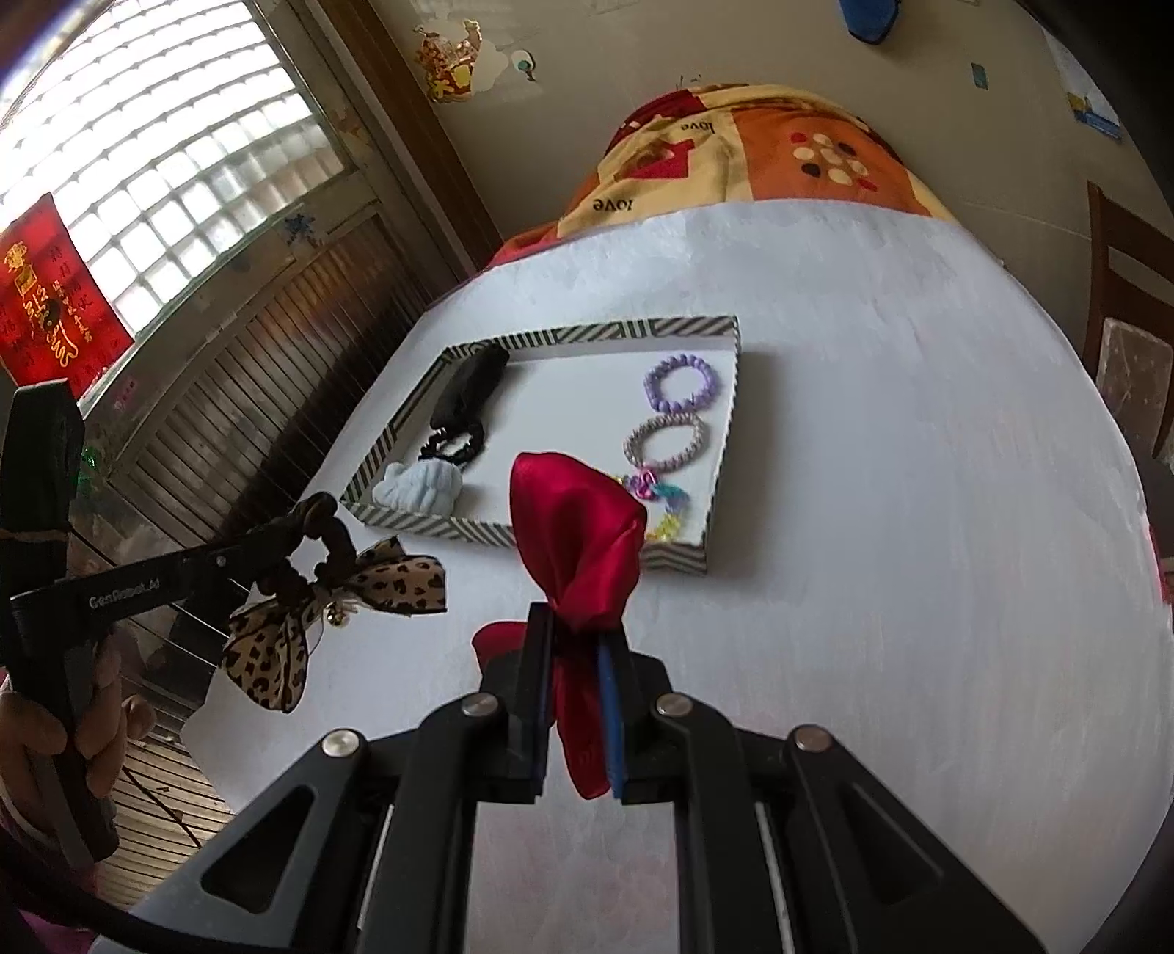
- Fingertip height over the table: 0.131 meters
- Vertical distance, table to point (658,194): 0.080 meters
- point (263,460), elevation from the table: 0.031 meters
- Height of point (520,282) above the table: 0.034 meters
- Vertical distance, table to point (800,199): 0.072 meters
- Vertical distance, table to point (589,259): 0.041 meters
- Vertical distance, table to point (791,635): 0.000 meters
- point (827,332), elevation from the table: 0.000 meters
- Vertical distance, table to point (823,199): 0.072 meters
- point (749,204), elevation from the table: 0.071 meters
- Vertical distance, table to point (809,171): 0.090 meters
